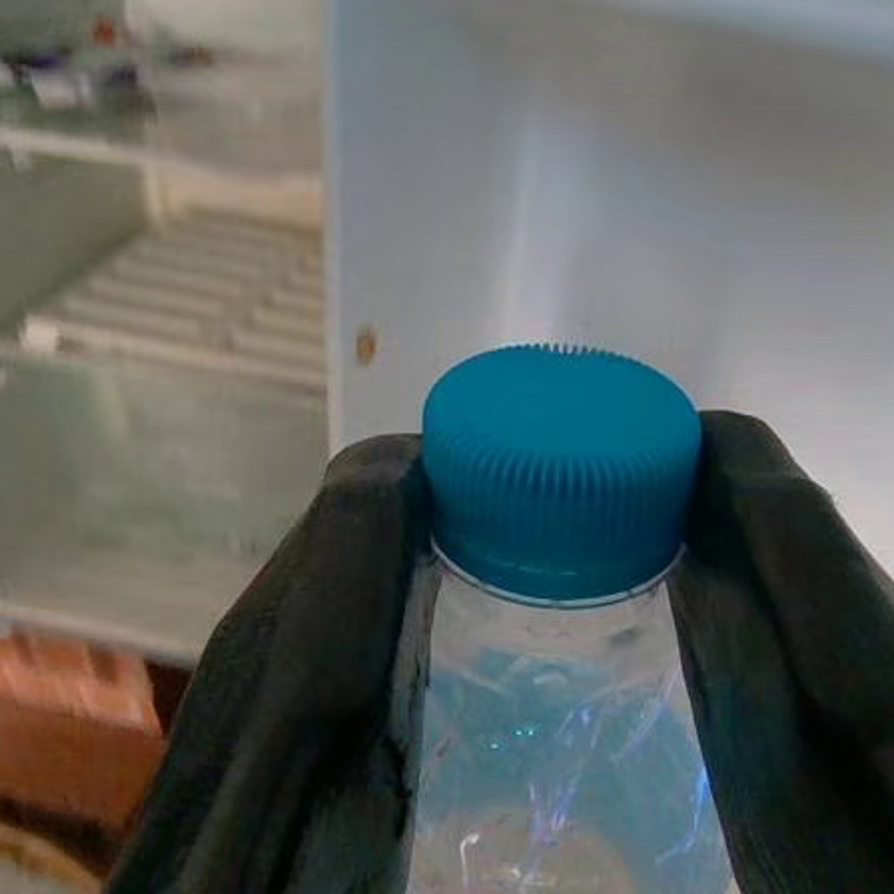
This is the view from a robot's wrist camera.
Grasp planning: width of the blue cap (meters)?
~0.027 m.

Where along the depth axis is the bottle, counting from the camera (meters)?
~0.103 m.

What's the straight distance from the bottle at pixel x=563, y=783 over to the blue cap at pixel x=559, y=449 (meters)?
~0.050 m.

